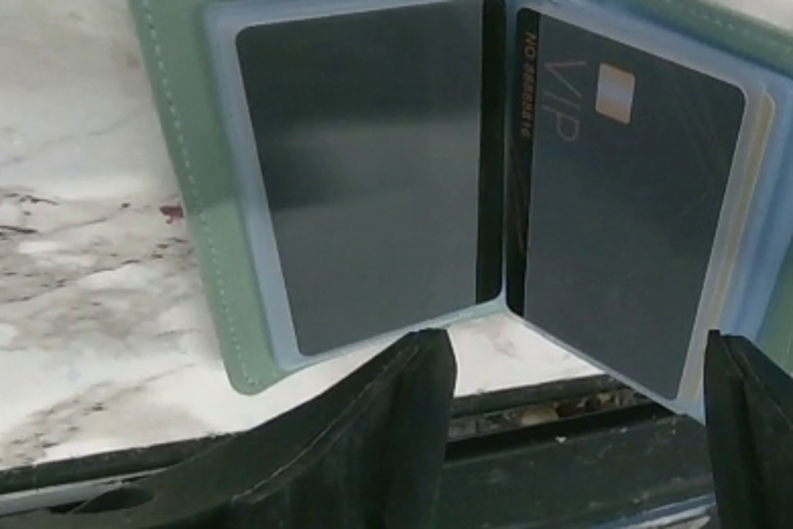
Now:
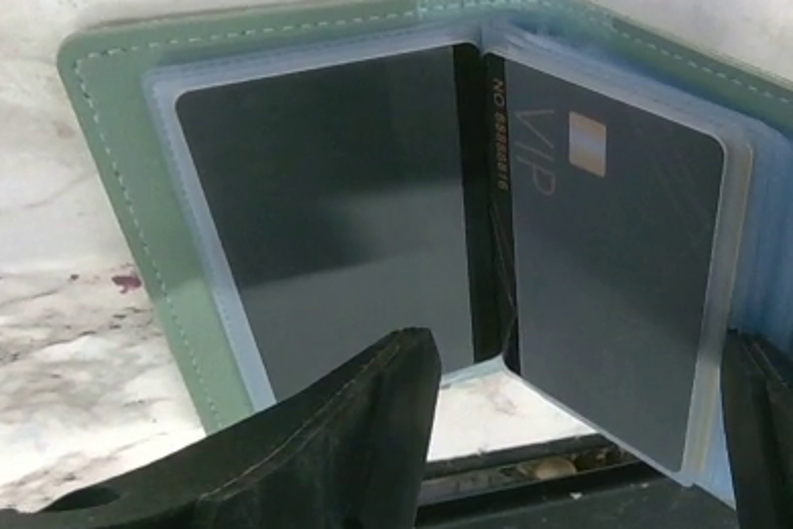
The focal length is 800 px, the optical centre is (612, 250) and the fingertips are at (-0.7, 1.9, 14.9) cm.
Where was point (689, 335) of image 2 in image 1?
[698, 269]
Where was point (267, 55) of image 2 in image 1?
out of view
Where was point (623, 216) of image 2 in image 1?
[644, 160]
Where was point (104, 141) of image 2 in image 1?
[162, 72]
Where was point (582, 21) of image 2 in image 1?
out of view
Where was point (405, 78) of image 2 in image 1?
[439, 26]
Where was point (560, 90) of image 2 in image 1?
[592, 43]
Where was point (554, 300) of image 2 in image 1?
[565, 242]
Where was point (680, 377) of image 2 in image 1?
[685, 310]
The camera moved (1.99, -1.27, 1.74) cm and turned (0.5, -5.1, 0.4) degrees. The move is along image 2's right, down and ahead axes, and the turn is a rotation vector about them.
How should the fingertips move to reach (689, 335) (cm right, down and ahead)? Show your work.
Match in image 1: (698, 269)
Lens distortion: small
Without the rotation = (698, 269) rotated by (-0.5, 5.1, -0.4) degrees = (771, 275)
Parallax in x = 771 - 689 = 82 px
Pixels from centre = 771 - 612 = 159 px
Depth = (focal length * move right - pixels from centre * move ahead) / parallax = (800 * 1.99 - 159 * 1.74) / 82 = (1592 - 276.66) / 82 = 1315.34 / 82 = 16.0 cm
Right of the camera = (x - centre x) * depth / focal length = (689 - 612) * 16.0 / 800 = 1.5 cm
Down from the camera = (y - centre y) * depth / focal length = (335 - 250) * 16.0 / 800 = 1.7 cm
From the fingertips = (right, down, depth) - fingertips = (1.5, 1.7, 16.0) - (-0.7, 1.9, 14.9) = (2.2, -0.2, 1.1) cm
Would closing now pinch that exact spot? maybe
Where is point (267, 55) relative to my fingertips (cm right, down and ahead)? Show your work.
Match in image 1: out of view, so can't triangulate
Estimated depth ≈ 13.8 cm
Right of the camera = (x - centre x) * depth / focal length = (267 - 612) * 13.8 / 800 = -6.0 cm
Down from the camera = (y - centre y) * depth / focal length = (55 - 250) * 13.8 / 800 = -3.4 cm
From the fingertips = (right, down, depth) - fingertips = (-6.0, -3.4, 13.8) - (-0.7, 1.9, 14.9) = (-5.3, -5.3, -1.1) cm
Would closing now pinch that exact spot? no
